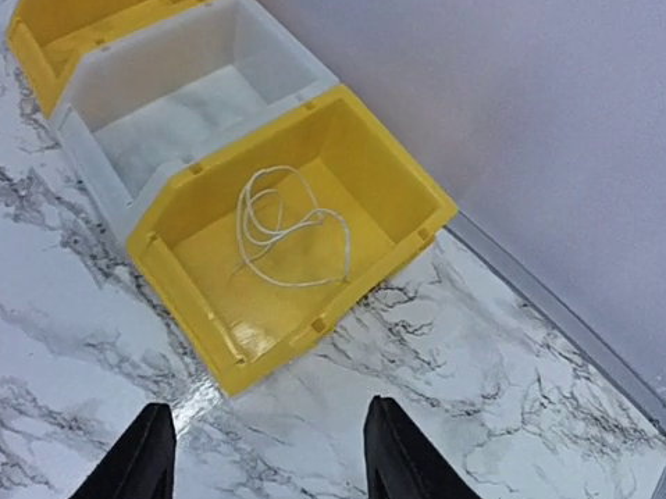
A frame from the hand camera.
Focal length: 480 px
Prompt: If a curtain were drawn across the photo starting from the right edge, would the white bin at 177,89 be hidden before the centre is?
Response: no

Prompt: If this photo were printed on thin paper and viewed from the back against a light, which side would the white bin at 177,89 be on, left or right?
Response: right

